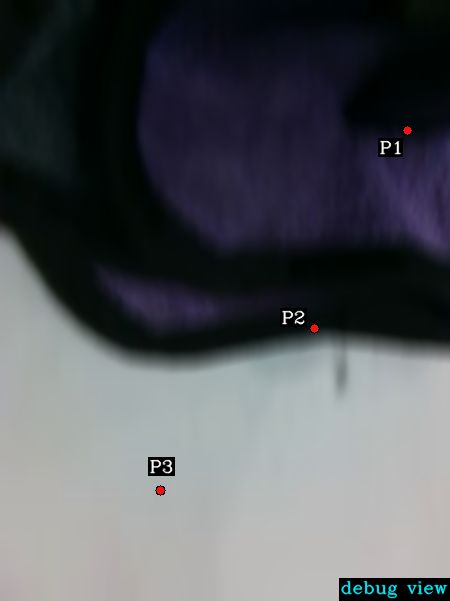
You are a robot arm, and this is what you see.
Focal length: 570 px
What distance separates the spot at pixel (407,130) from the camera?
11.8 cm.

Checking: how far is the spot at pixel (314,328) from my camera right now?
12.2 cm.

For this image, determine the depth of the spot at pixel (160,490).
12.0 cm.

